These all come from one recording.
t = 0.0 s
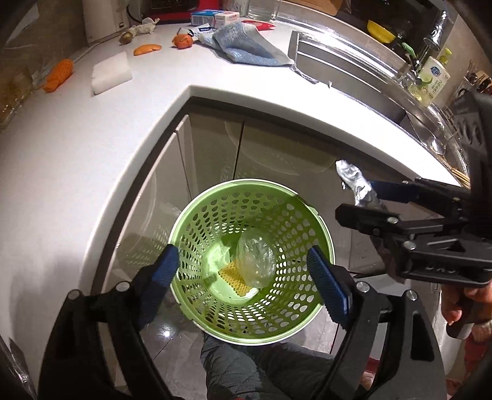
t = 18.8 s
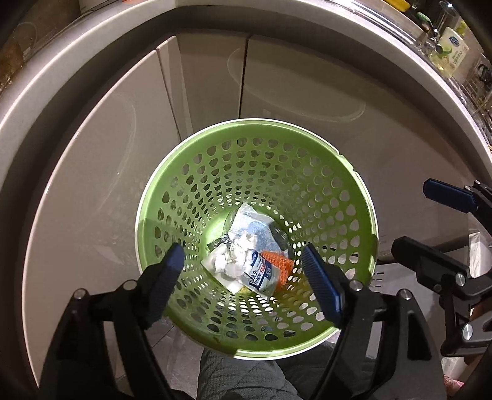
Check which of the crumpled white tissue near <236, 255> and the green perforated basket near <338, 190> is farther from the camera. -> The crumpled white tissue.
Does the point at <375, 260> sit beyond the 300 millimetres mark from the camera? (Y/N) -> N.
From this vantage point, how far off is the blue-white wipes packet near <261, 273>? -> About 341 millimetres.
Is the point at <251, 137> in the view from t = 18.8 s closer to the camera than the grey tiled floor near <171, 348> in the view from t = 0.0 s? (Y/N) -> Y.
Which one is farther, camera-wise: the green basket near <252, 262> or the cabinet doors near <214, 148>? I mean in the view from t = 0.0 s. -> The green basket.
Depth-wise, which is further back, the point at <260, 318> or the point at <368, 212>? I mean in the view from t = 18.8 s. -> The point at <260, 318>.
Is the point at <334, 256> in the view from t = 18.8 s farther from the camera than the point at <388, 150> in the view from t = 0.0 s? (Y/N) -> Y.
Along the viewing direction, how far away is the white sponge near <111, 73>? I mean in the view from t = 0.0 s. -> About 167 millimetres.
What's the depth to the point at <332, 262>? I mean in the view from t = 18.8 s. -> About 250 millimetres.
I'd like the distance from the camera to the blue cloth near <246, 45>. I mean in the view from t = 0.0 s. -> About 203 millimetres.
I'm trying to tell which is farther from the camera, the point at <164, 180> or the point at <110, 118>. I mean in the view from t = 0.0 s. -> The point at <164, 180>.
